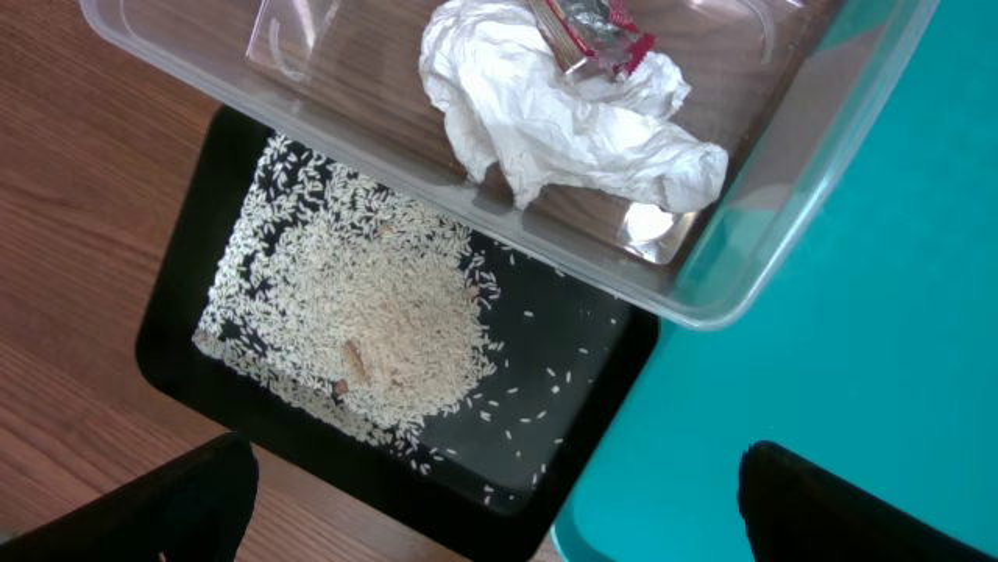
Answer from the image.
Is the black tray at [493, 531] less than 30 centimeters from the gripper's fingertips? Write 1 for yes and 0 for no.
1
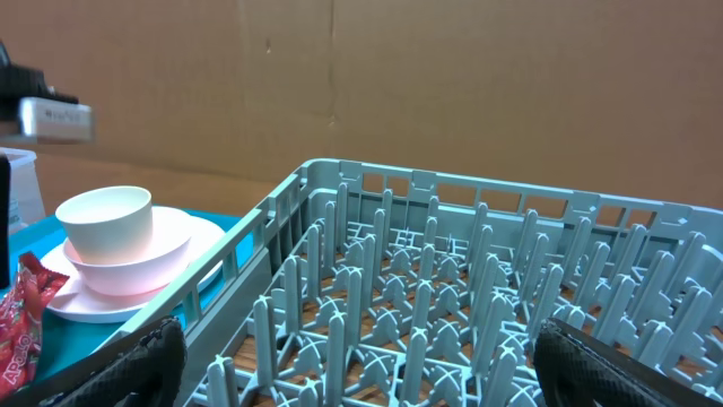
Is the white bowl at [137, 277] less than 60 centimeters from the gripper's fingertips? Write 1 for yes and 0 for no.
1
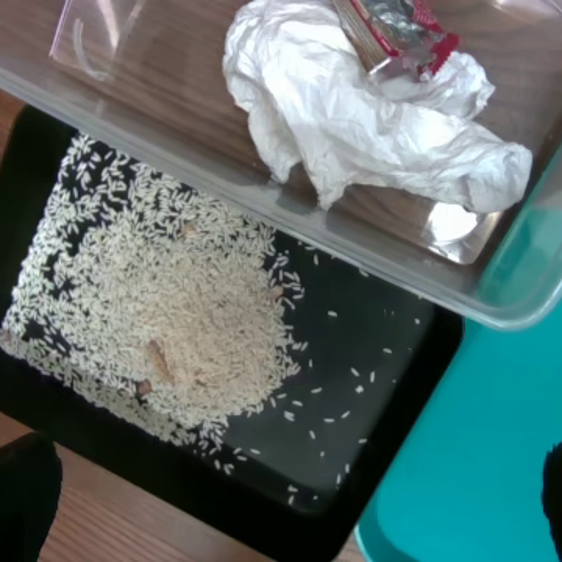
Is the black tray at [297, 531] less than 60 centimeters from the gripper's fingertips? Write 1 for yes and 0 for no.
1
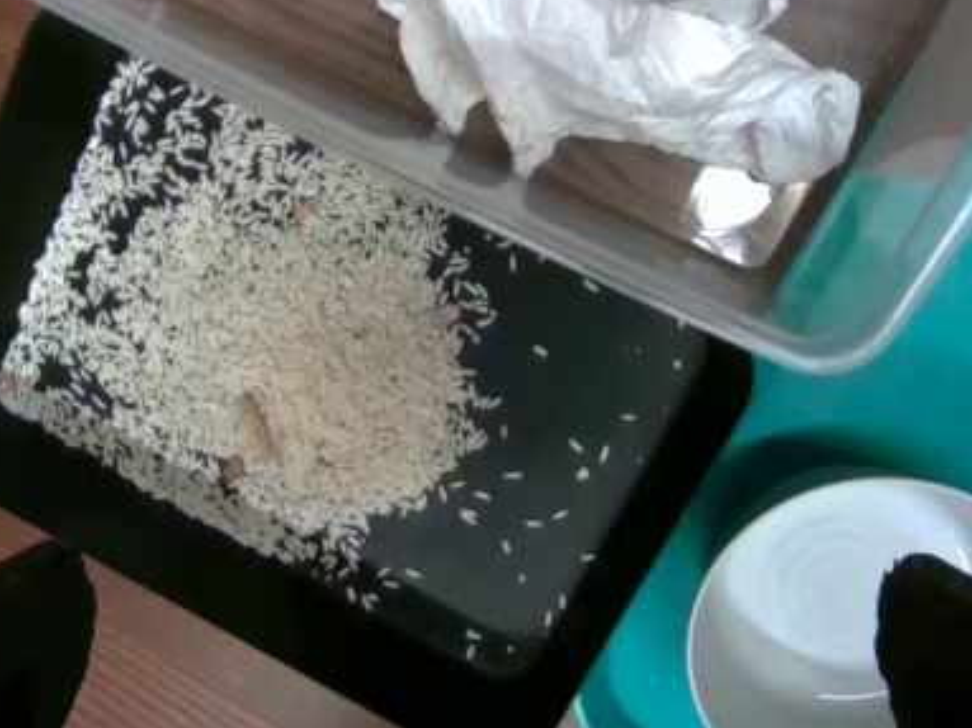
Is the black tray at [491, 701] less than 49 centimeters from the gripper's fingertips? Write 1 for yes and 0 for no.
1
